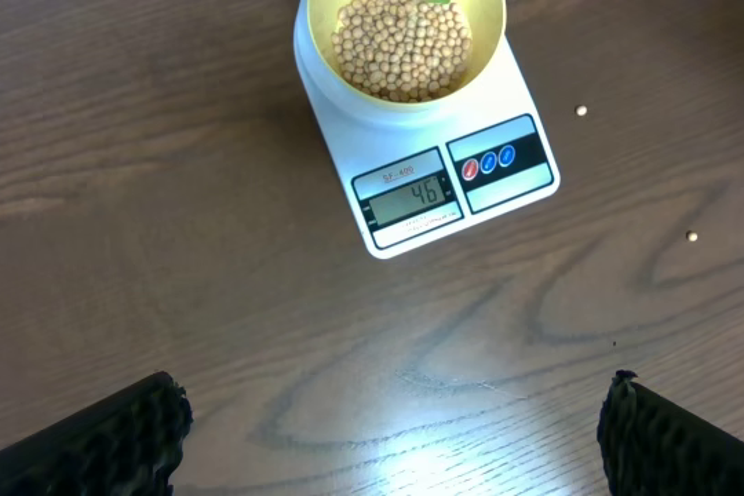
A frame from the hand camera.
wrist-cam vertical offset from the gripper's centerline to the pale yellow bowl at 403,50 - up by 0.060 meters
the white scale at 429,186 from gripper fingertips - 0.240 meters
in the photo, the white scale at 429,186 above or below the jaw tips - above
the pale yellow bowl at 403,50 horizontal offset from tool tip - right by 0.003 meters
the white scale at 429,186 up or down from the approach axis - down
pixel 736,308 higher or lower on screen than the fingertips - higher
